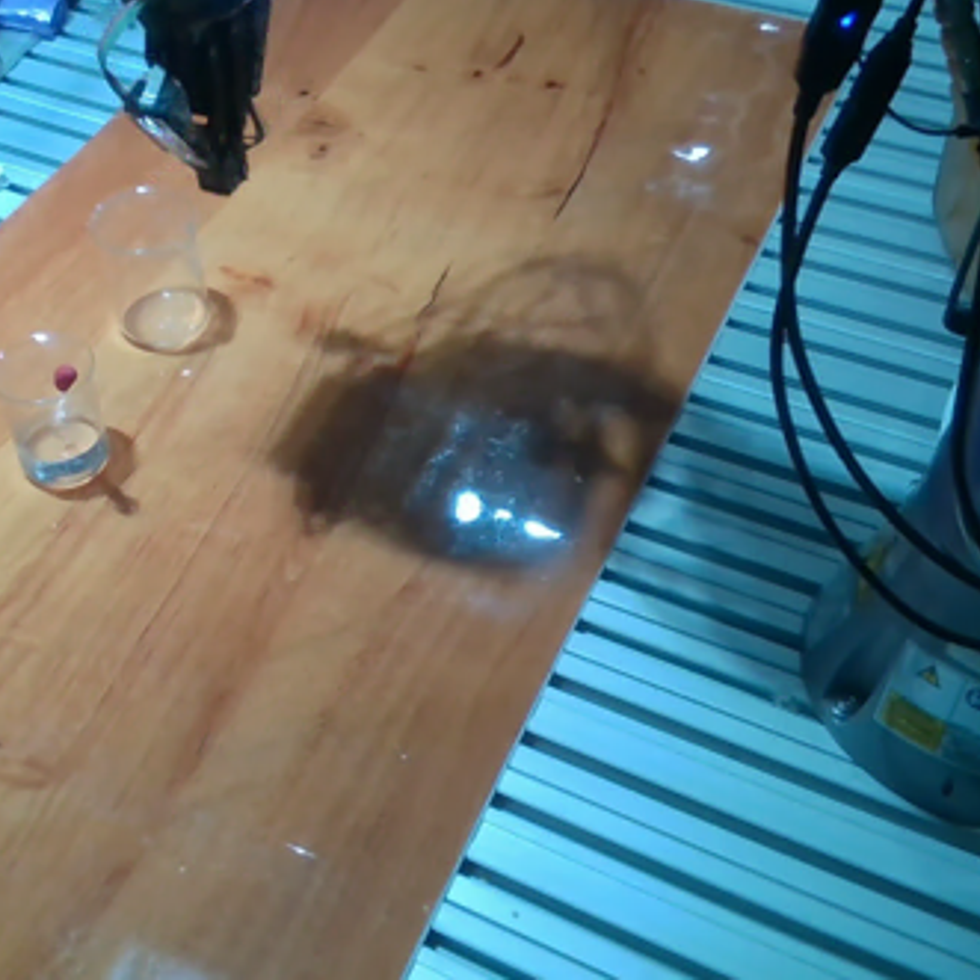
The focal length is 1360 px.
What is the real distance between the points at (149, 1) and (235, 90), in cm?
9.2
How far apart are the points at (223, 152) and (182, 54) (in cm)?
8.3
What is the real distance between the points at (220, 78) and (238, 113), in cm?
4.2
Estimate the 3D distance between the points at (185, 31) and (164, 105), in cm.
4.1
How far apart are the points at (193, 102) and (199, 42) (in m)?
0.042
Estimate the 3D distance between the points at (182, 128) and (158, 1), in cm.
7.1
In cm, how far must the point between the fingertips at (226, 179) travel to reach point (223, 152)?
3.5
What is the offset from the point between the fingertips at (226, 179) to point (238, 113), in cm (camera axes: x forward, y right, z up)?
-3.4, 1.1, 3.2
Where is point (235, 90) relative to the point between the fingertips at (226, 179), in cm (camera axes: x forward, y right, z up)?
-4.8, 1.1, 4.3
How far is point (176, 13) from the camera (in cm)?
72.1
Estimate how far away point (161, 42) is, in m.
0.737
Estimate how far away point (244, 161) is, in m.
0.840
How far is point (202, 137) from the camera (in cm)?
78.3
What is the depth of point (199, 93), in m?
0.772
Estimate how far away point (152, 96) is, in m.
0.744
